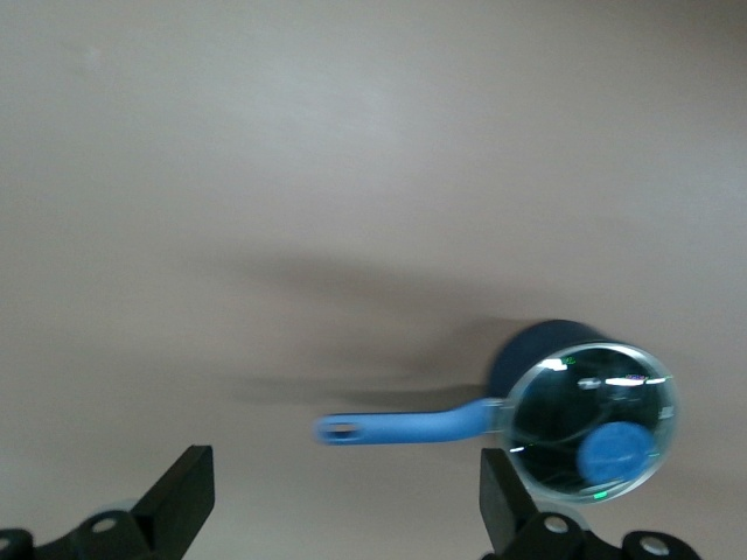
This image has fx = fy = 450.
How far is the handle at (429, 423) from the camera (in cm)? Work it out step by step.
Real size ≈ 17.3 cm
Edge pixels: (316, 436), (500, 416)
Size in pixels = √((500 − 316)² + (436 − 416)²) = 185 px
Depth = focal length × real size ÷ size in pixels = 450 × 17.3 ÷ 185 = 42.1 cm
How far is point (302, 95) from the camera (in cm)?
43.0
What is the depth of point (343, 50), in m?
0.42
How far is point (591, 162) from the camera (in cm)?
45.9
